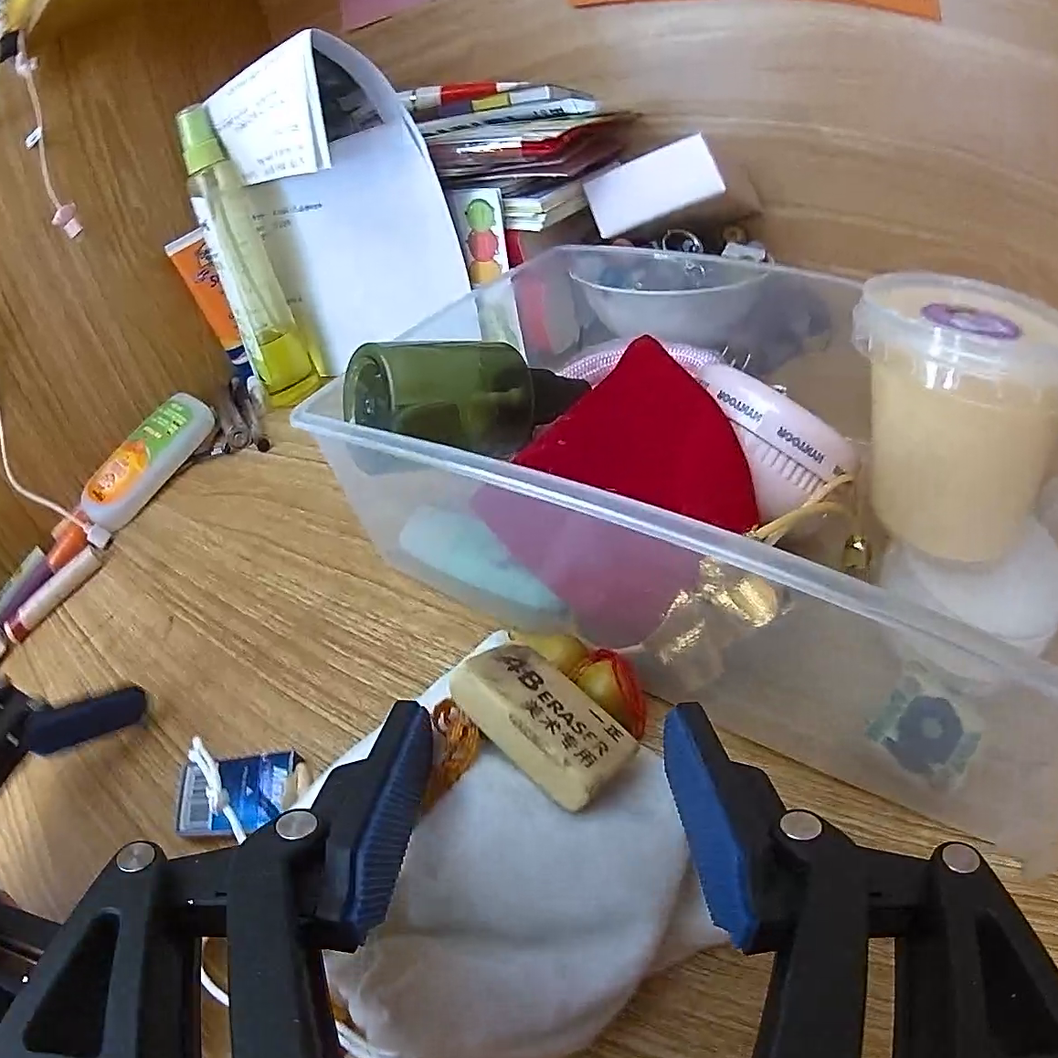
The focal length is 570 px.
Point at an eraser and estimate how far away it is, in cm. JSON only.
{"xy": [534, 714], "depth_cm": 11.5}
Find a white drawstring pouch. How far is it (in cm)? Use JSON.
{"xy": [530, 916], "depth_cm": 9.4}
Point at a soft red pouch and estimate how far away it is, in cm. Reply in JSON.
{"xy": [651, 439], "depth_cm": 15.4}
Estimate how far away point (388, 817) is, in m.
0.083
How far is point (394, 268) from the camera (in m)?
0.267
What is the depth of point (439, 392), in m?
0.160
